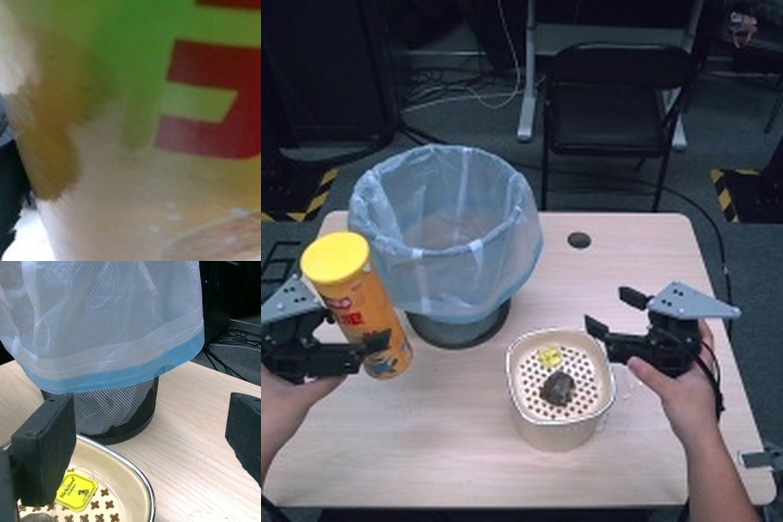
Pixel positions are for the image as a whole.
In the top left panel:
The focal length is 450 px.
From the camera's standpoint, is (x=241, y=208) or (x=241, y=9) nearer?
(x=241, y=9)

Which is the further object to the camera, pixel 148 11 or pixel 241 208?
pixel 241 208

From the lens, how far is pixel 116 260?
7.4cm

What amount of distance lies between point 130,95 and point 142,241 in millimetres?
30

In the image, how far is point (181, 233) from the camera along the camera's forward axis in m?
0.06

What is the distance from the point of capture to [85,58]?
1.64 inches

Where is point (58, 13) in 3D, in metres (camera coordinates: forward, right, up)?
(0.039, -0.006, 0.010)

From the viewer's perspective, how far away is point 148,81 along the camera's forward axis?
0.04m

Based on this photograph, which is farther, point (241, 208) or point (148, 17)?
point (241, 208)

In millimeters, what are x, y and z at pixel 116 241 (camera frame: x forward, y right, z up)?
(69, -2, -17)

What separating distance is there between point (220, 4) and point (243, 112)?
13 millimetres

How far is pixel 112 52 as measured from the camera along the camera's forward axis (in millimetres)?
40

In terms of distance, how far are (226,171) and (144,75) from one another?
1.7cm

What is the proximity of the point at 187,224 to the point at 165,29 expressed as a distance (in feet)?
0.10

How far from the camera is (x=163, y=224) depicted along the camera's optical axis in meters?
0.06

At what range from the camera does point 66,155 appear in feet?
0.18

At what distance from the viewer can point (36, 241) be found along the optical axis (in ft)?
1.04
